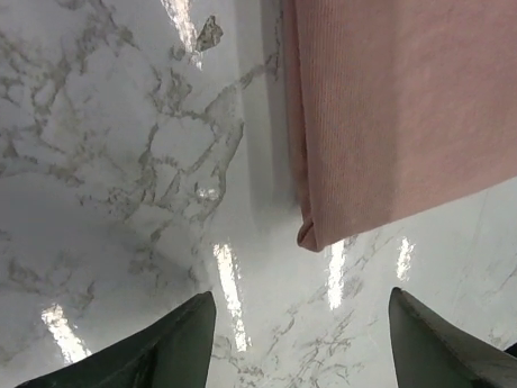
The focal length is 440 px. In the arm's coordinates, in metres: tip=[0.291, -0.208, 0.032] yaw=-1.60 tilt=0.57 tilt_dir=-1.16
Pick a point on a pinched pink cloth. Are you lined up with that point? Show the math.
Pinched pink cloth: pixel (436, 88)
Where the gripper would land: (268, 264)
Offset right in the image ≈ 0.052 m
Offset up in the image ≈ 0.062 m
Image right, in the arm's axes = (cos(yaw), sin(yaw)) = (cos(-1.60), sin(-1.60)) = (-0.029, -1.000)
Image up, in the arm's axes = (-sin(yaw), cos(yaw)) = (1.000, -0.029)
Move = offset right * image right + offset up * image up = 0.052 * (-0.029, -1.000) + 0.062 * (1.000, -0.029) = (0.060, -0.054) m
New position = tip + move = (0.291, -0.208) + (0.060, -0.054) = (0.351, -0.262) m
Length of the move = sqrt(0.060^2 + (-0.054)^2) = 0.081 m
Lined up (within 0.02 m)? 0.081 >= 0.02, so no
